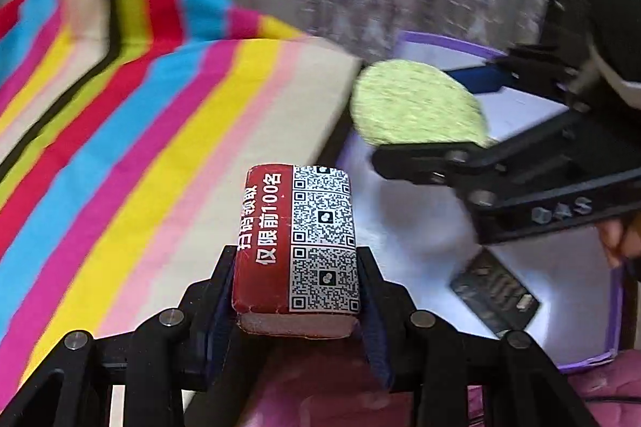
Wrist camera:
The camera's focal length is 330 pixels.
**Question:** Tell me if the red packet would slide into a 2 cm opening without touching the sides.
A) No
B) Yes
**Answer:** A) No

**Question:** Estimate how far from the lens the red packet is.
A) 10.9 cm
B) 5.4 cm
**Answer:** A) 10.9 cm

